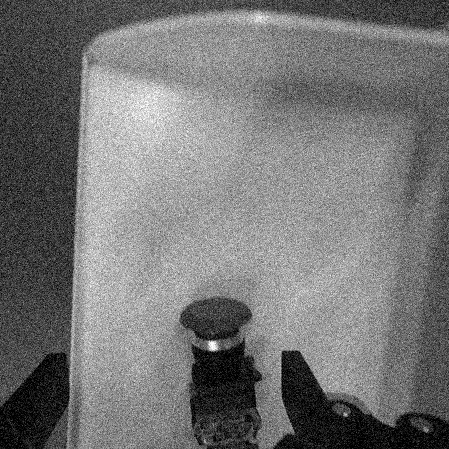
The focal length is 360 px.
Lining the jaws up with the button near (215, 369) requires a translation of 20 millimeters right and 19 millimeters down.
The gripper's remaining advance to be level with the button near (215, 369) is 23 millimeters.
